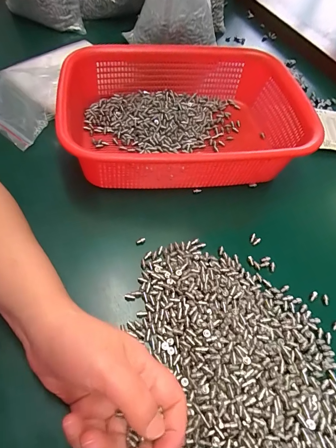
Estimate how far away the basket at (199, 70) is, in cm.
36.2
